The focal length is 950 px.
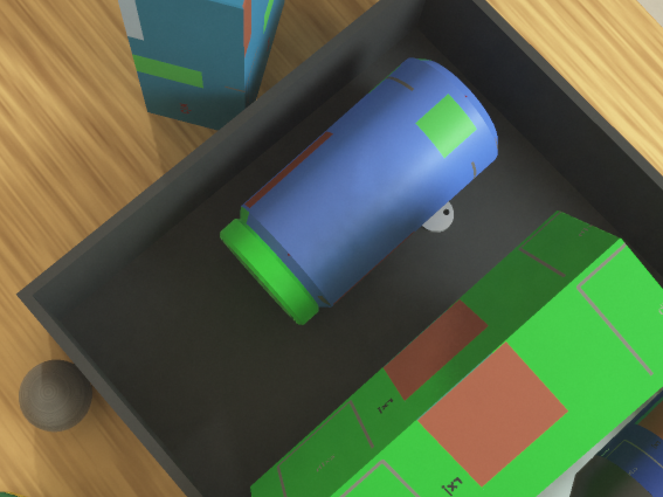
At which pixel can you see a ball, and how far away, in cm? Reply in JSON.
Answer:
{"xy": [55, 395], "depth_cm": 50.2}

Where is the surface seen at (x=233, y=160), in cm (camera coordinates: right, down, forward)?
(-5.7, -5.1, 55.2)

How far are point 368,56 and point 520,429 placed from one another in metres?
0.27

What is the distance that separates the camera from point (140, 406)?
0.54m

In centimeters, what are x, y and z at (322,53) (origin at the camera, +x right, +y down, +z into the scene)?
(-0.5, -10.7, 52.6)

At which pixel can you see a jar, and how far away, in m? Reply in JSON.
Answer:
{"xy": [363, 187], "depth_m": 0.499}

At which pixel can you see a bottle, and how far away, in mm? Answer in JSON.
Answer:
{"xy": [658, 473], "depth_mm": 462}

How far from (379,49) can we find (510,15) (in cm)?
9.6

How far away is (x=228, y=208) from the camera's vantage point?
1.884 feet

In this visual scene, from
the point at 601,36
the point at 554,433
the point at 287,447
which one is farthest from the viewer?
the point at 601,36

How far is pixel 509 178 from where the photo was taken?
23.39 inches

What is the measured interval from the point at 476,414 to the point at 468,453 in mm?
18

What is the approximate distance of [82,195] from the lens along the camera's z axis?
0.57 meters

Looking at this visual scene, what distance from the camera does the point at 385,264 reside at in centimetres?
57.3

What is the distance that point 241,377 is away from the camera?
549 mm

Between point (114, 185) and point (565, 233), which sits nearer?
point (565, 233)

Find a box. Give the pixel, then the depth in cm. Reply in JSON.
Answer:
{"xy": [201, 12], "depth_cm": 44.8}

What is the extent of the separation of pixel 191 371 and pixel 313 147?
0.483 ft

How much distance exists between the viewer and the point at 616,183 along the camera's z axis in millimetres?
554

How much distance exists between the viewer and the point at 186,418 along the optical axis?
0.54 m
